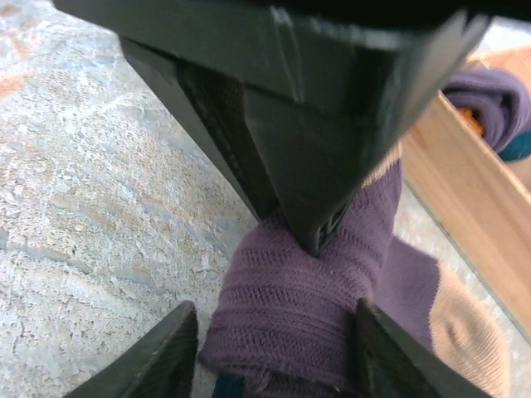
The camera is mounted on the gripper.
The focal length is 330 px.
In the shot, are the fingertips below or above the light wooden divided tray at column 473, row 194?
Below
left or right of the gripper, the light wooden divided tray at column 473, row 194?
Right
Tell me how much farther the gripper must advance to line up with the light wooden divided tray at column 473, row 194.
9.8 centimetres
